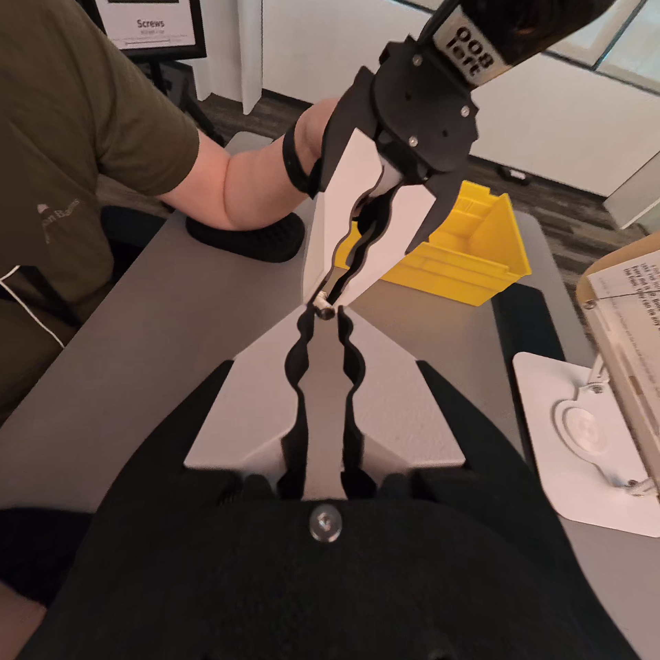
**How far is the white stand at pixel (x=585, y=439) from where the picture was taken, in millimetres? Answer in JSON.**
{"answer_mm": 378}

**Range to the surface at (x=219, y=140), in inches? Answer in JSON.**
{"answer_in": 71}

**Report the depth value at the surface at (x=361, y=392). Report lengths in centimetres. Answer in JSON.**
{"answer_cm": 8}

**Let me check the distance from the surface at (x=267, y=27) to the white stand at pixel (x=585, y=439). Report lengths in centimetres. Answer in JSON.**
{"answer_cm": 303}

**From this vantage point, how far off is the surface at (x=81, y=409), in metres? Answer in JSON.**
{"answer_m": 0.29}

